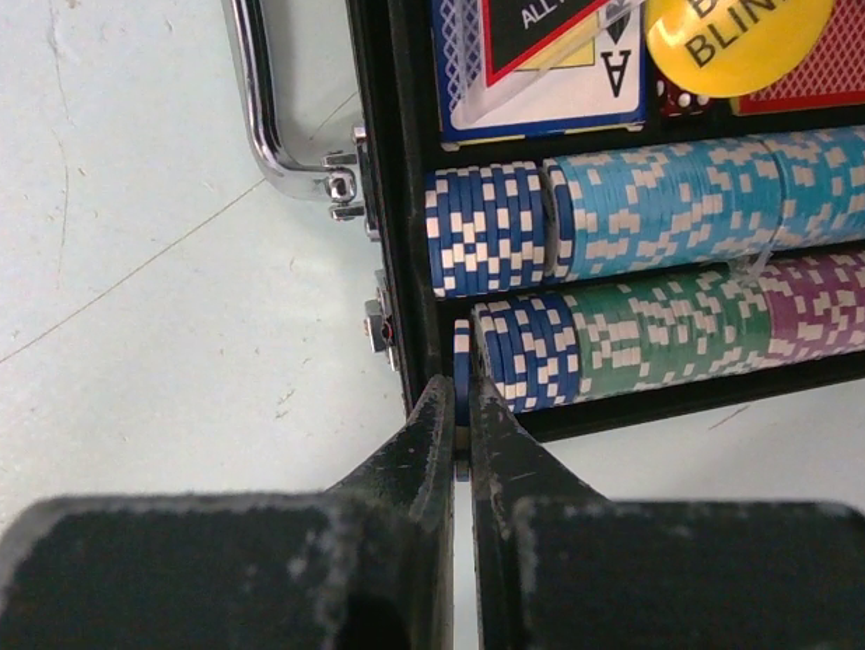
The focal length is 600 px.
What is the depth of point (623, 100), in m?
0.185
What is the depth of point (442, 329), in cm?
19.2
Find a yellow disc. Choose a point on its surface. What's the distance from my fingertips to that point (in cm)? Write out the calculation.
Where the fingertips would meet: at (463, 385), depth ≈ 14.9 cm
Yellow disc: at (734, 27), depth ≈ 16.8 cm
Ahead = object depth - fingertip depth = 16.8 - 14.9 = 1.9 cm
Right of the fingertips ≈ 7.6 cm
Down from the fingertips ≈ -9.8 cm
Total distance = √(ahead² + right² + down²) = √(1.9² + 7.6² + (-9.8)²) = 12.5 cm
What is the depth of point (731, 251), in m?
0.193
